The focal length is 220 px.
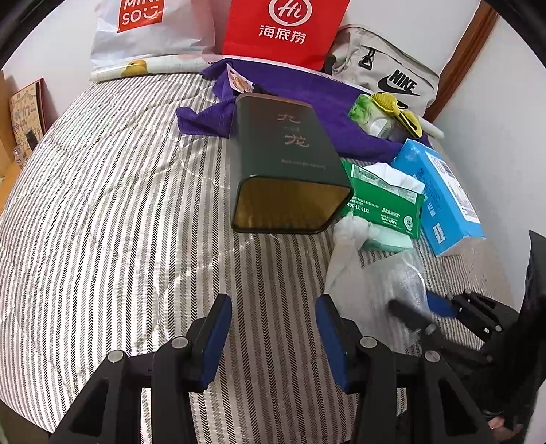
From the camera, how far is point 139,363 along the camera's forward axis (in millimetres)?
62

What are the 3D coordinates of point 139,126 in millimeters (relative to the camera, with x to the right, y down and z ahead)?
(-163, -122, 224)

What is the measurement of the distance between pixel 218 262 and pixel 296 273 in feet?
0.193

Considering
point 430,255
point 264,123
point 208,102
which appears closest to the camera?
point 264,123

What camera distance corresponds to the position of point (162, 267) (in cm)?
14.4

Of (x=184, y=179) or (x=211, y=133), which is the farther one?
(x=211, y=133)

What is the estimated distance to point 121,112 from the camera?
23.3cm

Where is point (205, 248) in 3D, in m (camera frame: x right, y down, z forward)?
(-0.050, 0.019, 0.160)

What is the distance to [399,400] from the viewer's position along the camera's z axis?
0.122 meters

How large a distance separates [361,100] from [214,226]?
1.030 ft

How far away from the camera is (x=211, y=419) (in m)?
0.095

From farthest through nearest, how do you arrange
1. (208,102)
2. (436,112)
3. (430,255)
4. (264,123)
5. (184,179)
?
1. (436,112)
2. (208,102)
3. (430,255)
4. (184,179)
5. (264,123)

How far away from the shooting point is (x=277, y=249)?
17.5 centimetres

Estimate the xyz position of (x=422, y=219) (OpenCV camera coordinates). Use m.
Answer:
(0.192, -0.007, 0.242)

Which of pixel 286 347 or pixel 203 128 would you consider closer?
pixel 286 347

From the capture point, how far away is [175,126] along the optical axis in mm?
233

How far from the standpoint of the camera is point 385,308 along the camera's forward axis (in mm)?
169

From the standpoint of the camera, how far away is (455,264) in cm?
23.2

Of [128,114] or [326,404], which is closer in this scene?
[326,404]

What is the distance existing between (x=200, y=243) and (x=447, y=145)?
856 mm

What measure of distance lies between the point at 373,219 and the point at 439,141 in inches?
23.19

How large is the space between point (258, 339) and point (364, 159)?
0.260 metres

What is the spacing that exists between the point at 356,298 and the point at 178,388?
15.3cm
